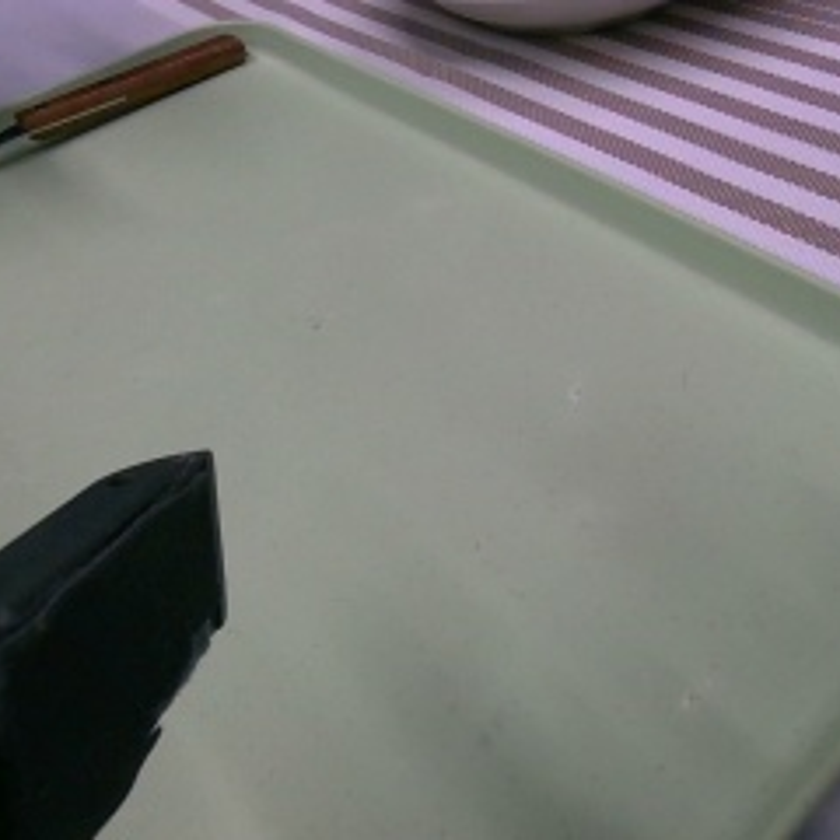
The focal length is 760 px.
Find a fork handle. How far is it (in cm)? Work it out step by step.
Location: (64, 113)
Opposite edges: (23, 131), (242, 48)
Size in pixels = sqrt((242 - 23)^2 + (131 - 48)^2) = 234 px
Real size: about 9.7 cm
Depth = focal length * real size / size in pixels = 760 * 9.7 / 234 = 31.5 cm
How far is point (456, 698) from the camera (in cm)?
14.1
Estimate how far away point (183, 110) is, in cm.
31.9
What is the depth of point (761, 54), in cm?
29.3
